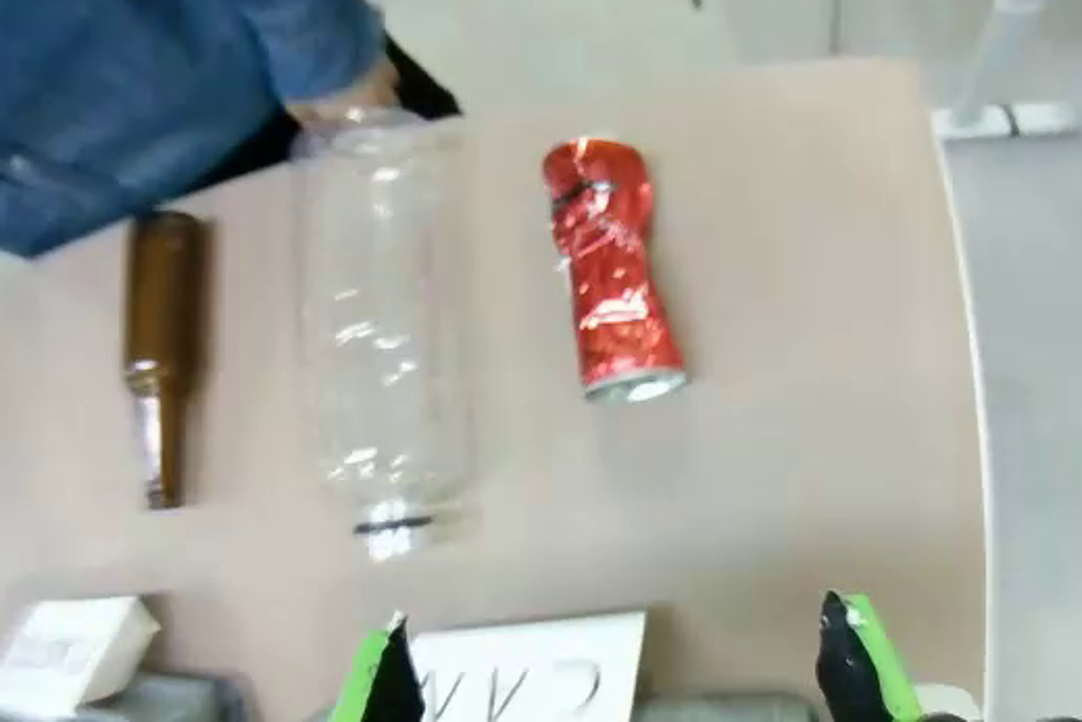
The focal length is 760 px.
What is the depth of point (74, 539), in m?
0.455
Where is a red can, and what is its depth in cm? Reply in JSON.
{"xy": [613, 266], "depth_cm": 35.4}
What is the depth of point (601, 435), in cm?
37.9
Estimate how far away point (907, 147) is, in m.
0.356
